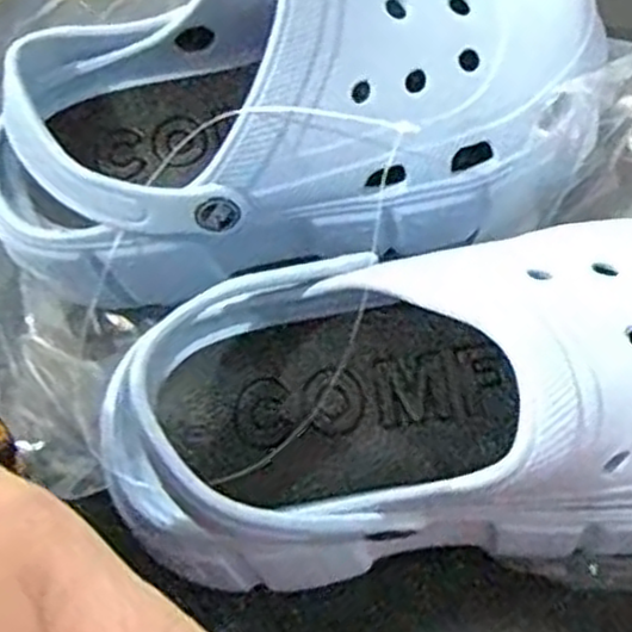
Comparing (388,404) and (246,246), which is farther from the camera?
(246,246)

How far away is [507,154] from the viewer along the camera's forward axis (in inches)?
12.79

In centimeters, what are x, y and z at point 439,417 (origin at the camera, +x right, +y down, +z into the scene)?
(4.3, 3.4, 29.3)

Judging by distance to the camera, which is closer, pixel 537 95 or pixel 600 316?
pixel 600 316

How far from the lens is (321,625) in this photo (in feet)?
1.056

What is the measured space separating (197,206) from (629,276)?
0.154m

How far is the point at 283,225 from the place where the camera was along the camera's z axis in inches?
13.02

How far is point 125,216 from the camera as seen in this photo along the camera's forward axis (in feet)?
1.040

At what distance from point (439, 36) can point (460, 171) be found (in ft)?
0.178

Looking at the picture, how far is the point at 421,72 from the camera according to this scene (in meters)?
0.318

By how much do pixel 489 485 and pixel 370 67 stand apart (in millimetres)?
166

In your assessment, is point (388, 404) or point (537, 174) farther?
point (537, 174)

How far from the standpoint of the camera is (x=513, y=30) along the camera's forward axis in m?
0.324

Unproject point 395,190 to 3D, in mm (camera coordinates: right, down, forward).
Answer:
(32, -50, 330)

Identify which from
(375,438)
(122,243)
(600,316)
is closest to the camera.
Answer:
(600,316)

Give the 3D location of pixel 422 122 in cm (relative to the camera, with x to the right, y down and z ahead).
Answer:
(4.1, -7.5, 31.8)

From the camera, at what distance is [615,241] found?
285mm

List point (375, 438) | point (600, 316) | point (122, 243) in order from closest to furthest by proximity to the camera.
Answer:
point (600, 316)
point (375, 438)
point (122, 243)

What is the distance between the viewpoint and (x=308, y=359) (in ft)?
1.006

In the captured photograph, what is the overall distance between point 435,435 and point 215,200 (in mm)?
115

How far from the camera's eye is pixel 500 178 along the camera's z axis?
0.330 metres

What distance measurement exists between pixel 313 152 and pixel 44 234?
0.105 meters

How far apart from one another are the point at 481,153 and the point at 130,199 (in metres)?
0.133
